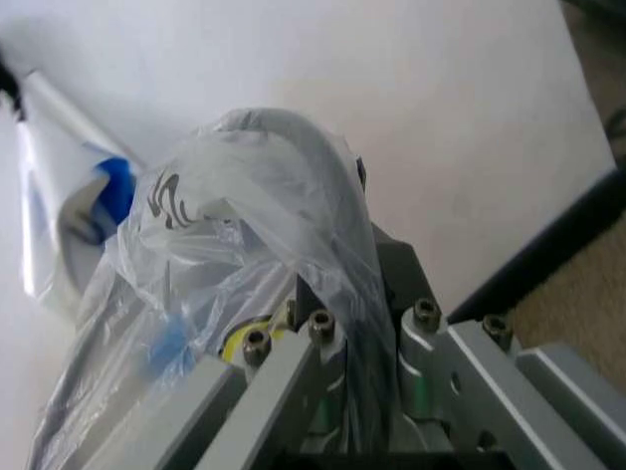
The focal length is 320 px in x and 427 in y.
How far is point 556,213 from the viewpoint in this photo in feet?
1.395

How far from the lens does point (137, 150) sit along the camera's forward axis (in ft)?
1.259

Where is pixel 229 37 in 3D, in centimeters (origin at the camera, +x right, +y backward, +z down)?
(-9.1, -35.4, -16.2)

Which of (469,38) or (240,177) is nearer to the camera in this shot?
(240,177)

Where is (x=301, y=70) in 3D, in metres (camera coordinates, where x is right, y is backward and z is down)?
(-0.013, -0.366, -0.139)

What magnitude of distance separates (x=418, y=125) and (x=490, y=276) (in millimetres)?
194

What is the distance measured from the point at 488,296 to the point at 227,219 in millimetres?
429

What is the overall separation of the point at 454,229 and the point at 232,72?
0.312 meters

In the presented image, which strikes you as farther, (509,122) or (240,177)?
(509,122)

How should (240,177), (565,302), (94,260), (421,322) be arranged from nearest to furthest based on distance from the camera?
(421,322)
(240,177)
(94,260)
(565,302)

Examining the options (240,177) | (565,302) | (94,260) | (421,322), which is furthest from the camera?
(565,302)

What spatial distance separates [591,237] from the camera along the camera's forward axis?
0.425 meters

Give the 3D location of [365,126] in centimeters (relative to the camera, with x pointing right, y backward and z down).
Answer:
(6.3, -38.6, -9.6)

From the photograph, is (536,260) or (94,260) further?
(536,260)

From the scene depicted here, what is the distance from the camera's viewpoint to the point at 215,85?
0.367 metres

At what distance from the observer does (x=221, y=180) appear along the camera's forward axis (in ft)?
0.418

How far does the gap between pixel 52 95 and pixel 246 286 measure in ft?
1.165

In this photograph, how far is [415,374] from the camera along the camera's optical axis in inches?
3.53

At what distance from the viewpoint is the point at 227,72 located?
364 millimetres

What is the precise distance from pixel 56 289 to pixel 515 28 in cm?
57.7

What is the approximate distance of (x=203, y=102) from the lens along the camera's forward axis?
372 millimetres

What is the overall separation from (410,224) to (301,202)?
1.092 ft

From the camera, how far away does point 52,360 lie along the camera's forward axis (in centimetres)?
46.1
